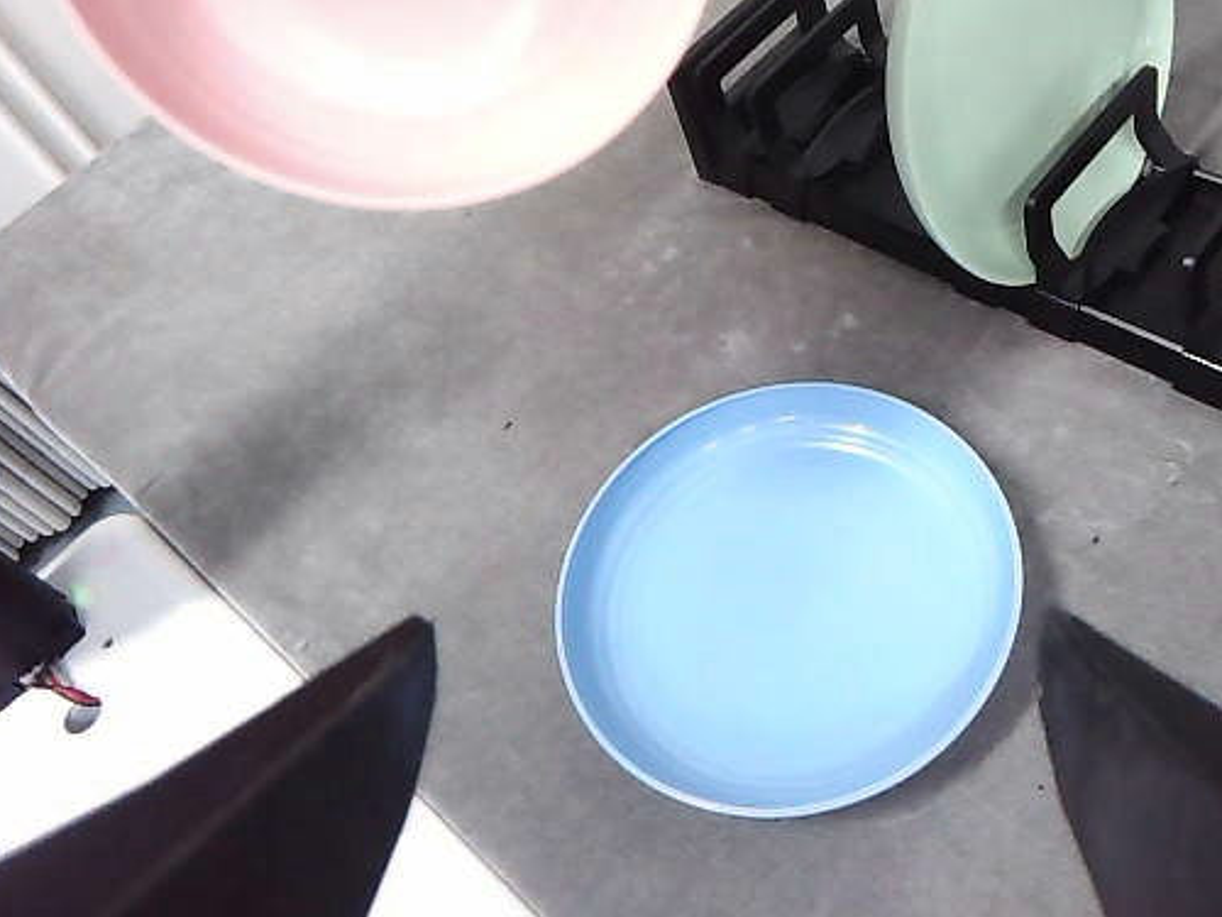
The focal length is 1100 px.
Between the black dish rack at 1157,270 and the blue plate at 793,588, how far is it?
Looks like 23.0 centimeters.
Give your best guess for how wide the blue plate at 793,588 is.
My estimate is 19.6 centimeters.
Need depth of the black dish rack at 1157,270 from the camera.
It's roughly 52.2 centimeters from the lens.
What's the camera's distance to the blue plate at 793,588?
About 47.7 centimeters.
